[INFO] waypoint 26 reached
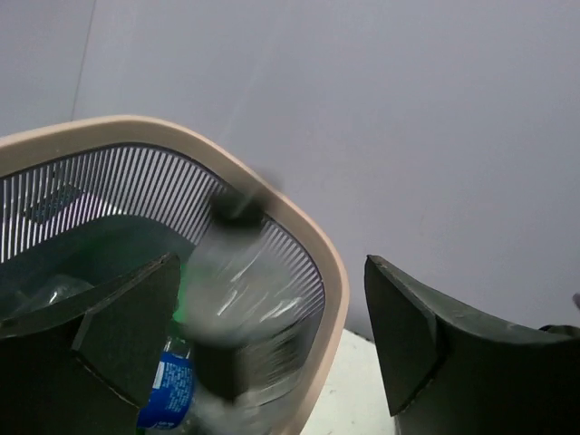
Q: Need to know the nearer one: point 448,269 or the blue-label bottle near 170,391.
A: the blue-label bottle near 170,391
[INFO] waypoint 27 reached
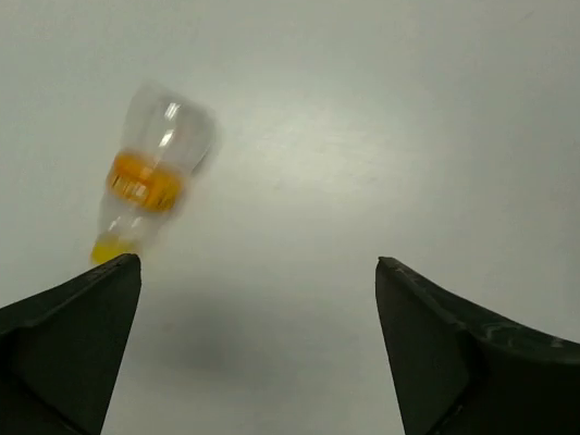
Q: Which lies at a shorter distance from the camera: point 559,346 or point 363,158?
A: point 559,346
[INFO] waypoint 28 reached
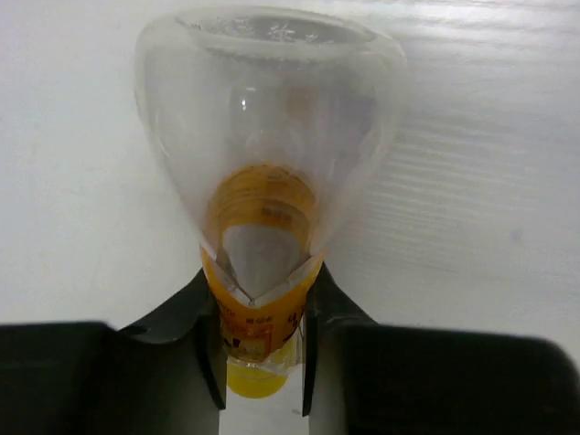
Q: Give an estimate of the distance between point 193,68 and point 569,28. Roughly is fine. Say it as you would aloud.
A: twelve centimetres
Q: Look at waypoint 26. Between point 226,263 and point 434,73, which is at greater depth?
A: point 434,73
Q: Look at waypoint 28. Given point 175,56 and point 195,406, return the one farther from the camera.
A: point 175,56
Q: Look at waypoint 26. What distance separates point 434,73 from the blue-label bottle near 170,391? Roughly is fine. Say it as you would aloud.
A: forty-eight centimetres
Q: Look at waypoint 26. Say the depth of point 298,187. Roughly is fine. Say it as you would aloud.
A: sixty-two centimetres
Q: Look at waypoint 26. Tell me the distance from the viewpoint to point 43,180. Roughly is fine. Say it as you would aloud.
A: twenty-six centimetres
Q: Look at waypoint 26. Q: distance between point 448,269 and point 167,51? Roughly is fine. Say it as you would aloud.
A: fifty-nine centimetres
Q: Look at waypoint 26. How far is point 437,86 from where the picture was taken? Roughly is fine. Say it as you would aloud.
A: forty-seven centimetres
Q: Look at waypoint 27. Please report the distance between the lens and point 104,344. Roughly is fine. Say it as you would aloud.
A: twelve centimetres
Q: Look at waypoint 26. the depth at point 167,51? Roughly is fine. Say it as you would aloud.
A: fifty-four centimetres
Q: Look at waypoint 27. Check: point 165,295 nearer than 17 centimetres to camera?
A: no
